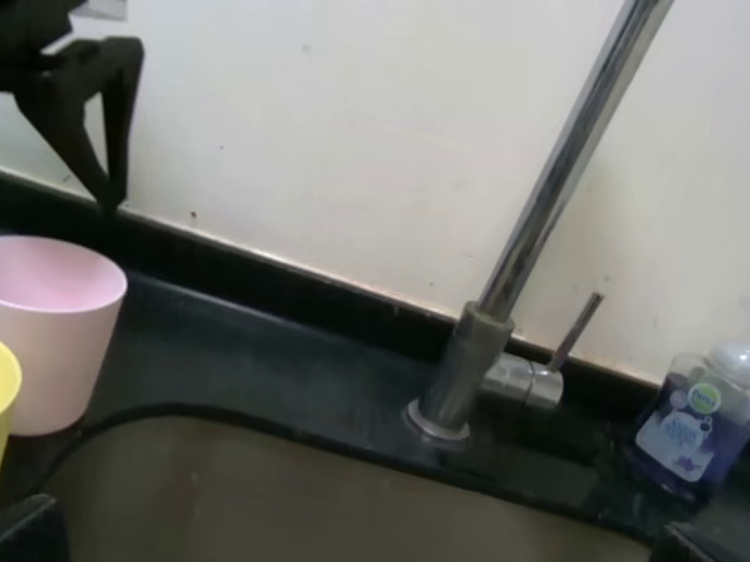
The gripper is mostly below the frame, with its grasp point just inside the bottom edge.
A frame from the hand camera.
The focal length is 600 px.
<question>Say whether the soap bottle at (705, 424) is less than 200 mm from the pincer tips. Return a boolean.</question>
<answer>false</answer>
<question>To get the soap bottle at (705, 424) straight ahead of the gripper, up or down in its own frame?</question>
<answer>down</answer>
